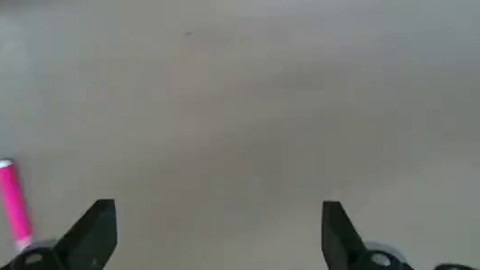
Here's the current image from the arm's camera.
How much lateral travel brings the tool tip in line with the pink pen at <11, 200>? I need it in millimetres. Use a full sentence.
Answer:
Seen from the wrist camera, the pink pen at <11, 200> is offset from the fingertips by 263 mm to the left.
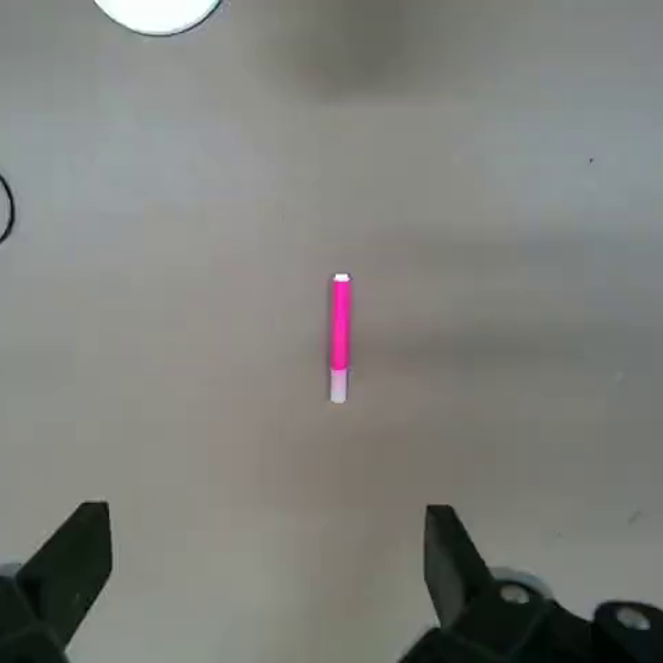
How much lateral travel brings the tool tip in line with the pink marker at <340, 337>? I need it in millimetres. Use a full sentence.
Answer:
Seen from the wrist camera, the pink marker at <340, 337> is offset from the fingertips by 43 mm to the right.
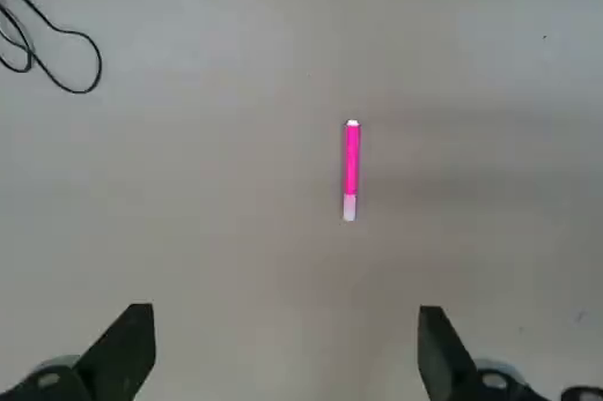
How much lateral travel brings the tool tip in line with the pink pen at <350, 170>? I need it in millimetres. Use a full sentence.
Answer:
Seen from the wrist camera, the pink pen at <350, 170> is offset from the fingertips by 48 mm to the right.
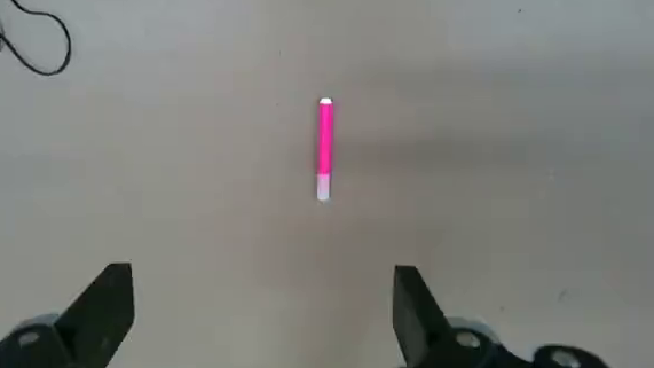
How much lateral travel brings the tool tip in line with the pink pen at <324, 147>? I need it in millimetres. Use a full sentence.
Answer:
Seen from the wrist camera, the pink pen at <324, 147> is offset from the fingertips by 46 mm to the right.
